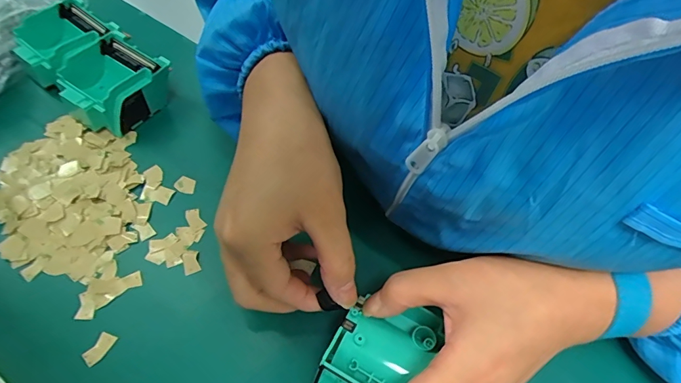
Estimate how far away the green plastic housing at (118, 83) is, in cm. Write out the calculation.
Edge pixels: (66, 55), (162, 108)
Actual span: about 9.7 cm
Span in the image = sqrt((162 - 66)^2 + (108 - 55)^2) = 110 px
Focal length: about 400 px
Distance from the camera = focal length * actual span / span in the image = 400 * 9.7 / 110 = 35.3 cm
